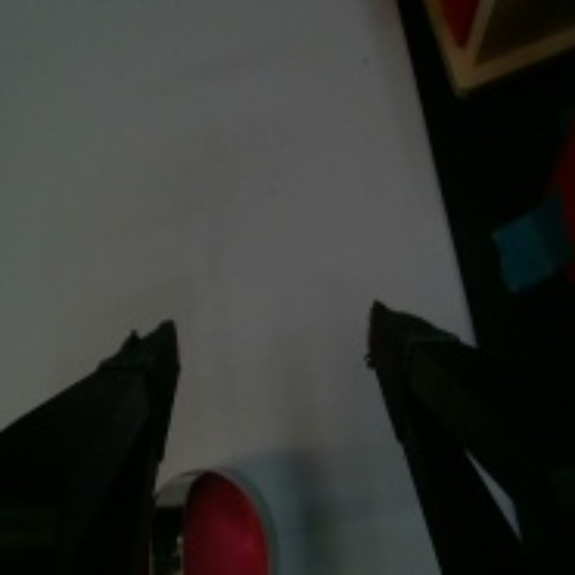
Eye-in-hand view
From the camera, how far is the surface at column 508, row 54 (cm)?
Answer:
23.3 cm
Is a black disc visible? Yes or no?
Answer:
no
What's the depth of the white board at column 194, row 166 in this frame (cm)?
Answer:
24.9 cm
